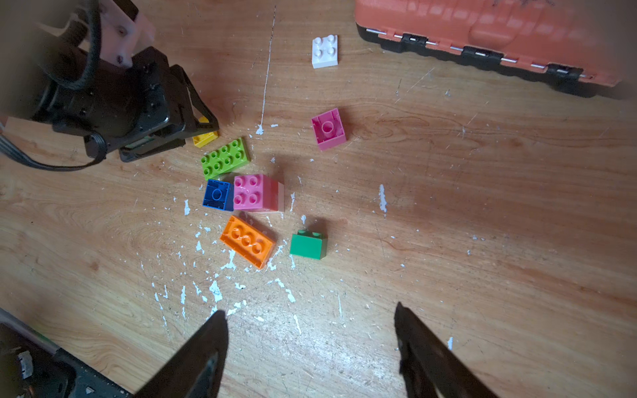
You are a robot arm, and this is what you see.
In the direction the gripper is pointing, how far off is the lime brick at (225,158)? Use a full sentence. Depth-wise, along the approach, the lime brick at (225,158) lies in front of the fingers by 22 centimeters.
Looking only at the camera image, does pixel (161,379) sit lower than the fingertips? Yes.
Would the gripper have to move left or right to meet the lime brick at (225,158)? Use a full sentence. To line up with the lime brick at (225,158), the gripper must shift left.
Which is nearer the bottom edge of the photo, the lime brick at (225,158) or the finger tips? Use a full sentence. The finger tips are nearer the bottom of the photo than the lime brick at (225,158).
